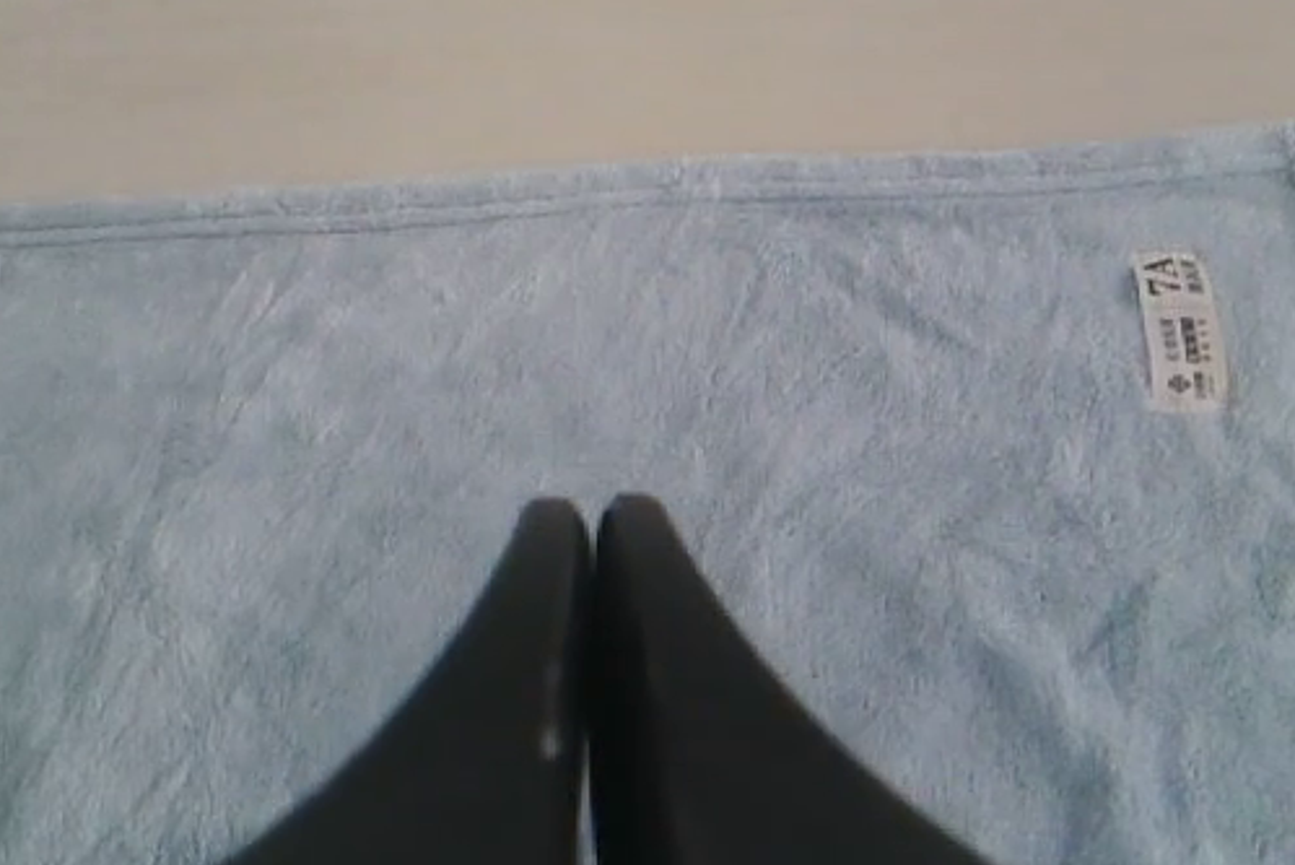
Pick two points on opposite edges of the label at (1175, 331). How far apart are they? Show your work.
Real size ~ 2.1 cm
Edge pixels: (1145, 335), (1217, 326)
Apparent size = sqrt((1217 - 1145)**2 + (335 - 326)**2) = 73 px
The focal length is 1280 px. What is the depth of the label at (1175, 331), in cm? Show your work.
Depth = focal length * real size / apparent size = 1280 * 2.1 / 73 = 36.8 cm
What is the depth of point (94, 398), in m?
0.47
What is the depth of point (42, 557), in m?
0.43
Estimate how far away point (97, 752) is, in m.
0.38
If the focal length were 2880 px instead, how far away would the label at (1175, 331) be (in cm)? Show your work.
Depth = focal length * real size / apparent size = 2880 * 2.1 / 73 = 82.8 cm
